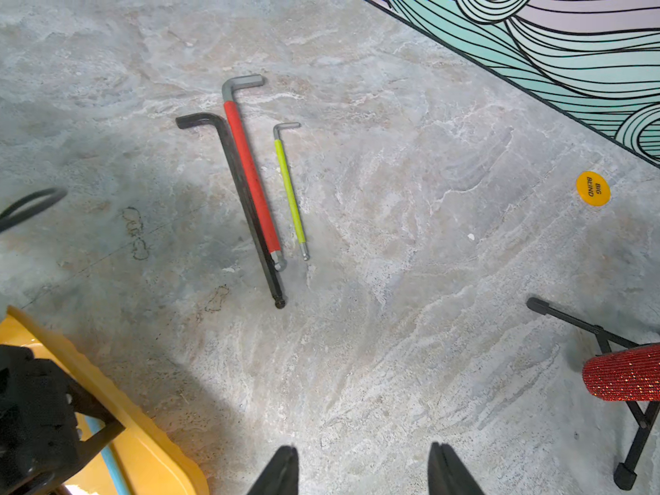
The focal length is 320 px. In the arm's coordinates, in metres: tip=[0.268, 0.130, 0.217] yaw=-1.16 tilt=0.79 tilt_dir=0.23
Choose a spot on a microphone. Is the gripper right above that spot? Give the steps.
Microphone: at (654, 374)
Going straight down, the gripper lands at: (316, 414)
Error right in the image ≈ 0.252 m
Error up in the image ≈ 0.032 m
Image right, in the arm's axes = (cos(yaw), sin(yaw)) = (cos(-1.16), sin(-1.16)) = (0.399, -0.917)
Image up, in the arm's axes = (-sin(yaw), cos(yaw)) = (0.917, 0.399)
Move = error right × image right + error up × image up = 0.252 × (0.399, -0.917) + 0.032 × (0.917, 0.399) = (0.130, -0.218) m
New position = tip + move = (0.268, 0.130) + (0.130, -0.218) = (0.398, -0.088) m
Length of the move = √(0.130² + (-0.218)²) = 0.254 m
Lined up (within 0.02 m)? 0.254 ≥ 0.02, so no
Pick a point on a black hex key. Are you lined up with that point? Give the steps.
Black hex key: at (247, 211)
Going straight down, the gripper lands at: (316, 414)
Error right in the image ≈ -0.081 m
Error up in the image ≈ 0.185 m
Image right, in the arm's axes = (cos(yaw), sin(yaw)) = (cos(-1.16), sin(-1.16)) = (0.399, -0.917)
Image up, in the arm's axes = (-sin(yaw), cos(yaw)) = (0.917, 0.399)
Move = error right × image right + error up × image up = -0.081 × (0.399, -0.917) + 0.185 × (0.917, 0.399) = (0.137, 0.148) m
New position = tip + move = (0.268, 0.130) + (0.137, 0.148) = (0.405, 0.278) m
Length of the move = √(0.137² + 0.148²) = 0.202 m
Lined up (within 0.02 m)? 0.202 ≥ 0.02, so no
